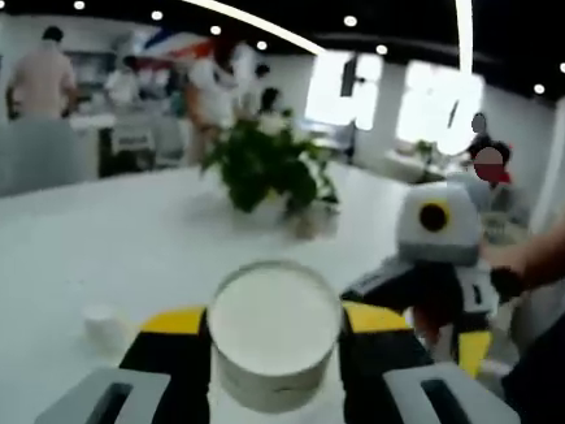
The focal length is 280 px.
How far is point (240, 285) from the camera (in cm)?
10.5
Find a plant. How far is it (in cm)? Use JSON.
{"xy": [263, 161], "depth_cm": 72.9}
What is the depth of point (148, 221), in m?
0.758
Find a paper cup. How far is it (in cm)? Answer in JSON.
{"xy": [274, 315], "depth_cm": 9.6}
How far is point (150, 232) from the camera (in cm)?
70.8
